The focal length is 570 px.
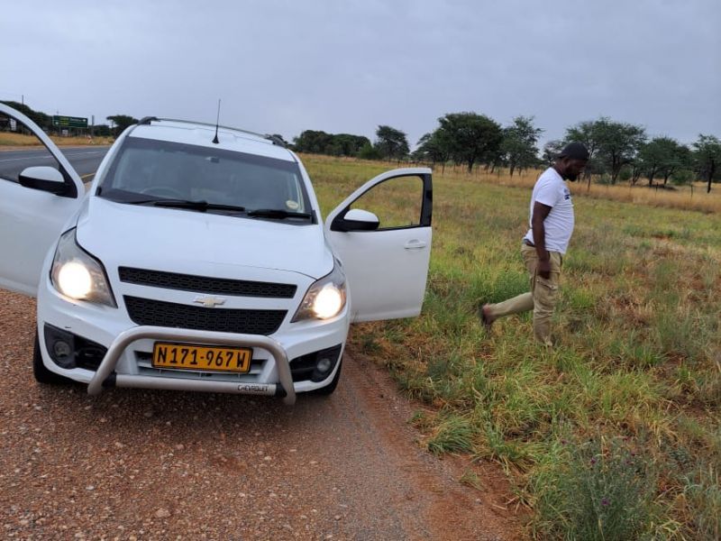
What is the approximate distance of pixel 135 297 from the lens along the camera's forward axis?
2721 millimetres

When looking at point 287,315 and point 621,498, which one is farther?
point 287,315

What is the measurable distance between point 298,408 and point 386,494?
93cm

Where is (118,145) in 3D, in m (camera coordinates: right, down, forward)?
(-1.67, -0.86, 3.95)

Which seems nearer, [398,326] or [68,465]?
[68,465]

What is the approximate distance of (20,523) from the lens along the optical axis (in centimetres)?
219

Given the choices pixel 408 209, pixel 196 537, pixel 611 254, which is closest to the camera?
pixel 196 537

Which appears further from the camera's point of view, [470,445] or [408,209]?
[408,209]

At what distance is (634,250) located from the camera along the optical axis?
10172 millimetres

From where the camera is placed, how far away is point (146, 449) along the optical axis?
2.83 metres

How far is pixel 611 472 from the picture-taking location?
2.47m

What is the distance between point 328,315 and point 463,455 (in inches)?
43.5

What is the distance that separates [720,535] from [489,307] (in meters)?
2.78

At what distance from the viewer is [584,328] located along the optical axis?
17.3 feet

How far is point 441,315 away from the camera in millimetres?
5223

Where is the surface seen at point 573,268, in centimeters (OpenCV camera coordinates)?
(300, -3, 809)

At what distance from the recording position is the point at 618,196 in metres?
29.0

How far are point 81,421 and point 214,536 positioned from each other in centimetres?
114

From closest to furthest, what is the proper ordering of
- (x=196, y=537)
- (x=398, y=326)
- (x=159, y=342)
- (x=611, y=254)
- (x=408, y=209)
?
(x=196, y=537)
(x=159, y=342)
(x=398, y=326)
(x=611, y=254)
(x=408, y=209)

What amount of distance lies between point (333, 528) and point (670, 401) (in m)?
2.64

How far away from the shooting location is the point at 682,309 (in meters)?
5.78

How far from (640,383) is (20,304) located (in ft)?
15.7

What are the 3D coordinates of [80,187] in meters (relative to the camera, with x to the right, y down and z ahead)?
(-1.84, -0.55, 3.77)
